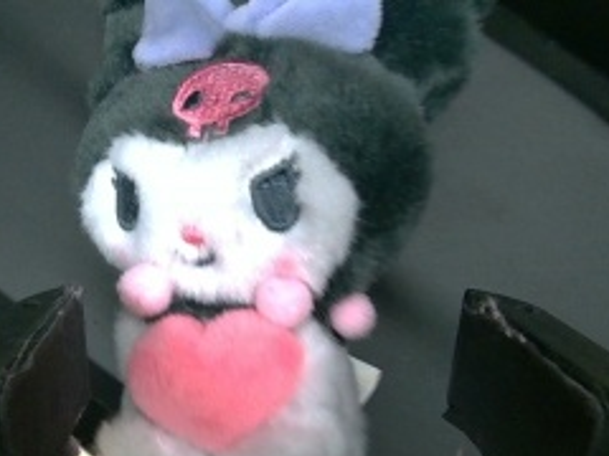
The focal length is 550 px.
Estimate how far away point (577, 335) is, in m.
0.081
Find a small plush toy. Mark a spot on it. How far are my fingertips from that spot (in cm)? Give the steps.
Where the fingertips would meet: pixel (268, 335), depth ~ 11.2 cm
Small plush toy: pixel (255, 178), depth ~ 10.0 cm
Forward = object depth - fingertip depth = 10.0 - 11.2 = -1.2 cm
Right of the fingertips ~ -0.3 cm
Down from the fingertips ~ -2.9 cm
Straight-line distance = sqrt(forward**2 + right**2 + down**2) = sqrt((-1.2)**2 + (-0.3)**2 + (-2.9)**2) = 3.2 cm
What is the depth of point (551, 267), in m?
0.145
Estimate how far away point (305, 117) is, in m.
0.101
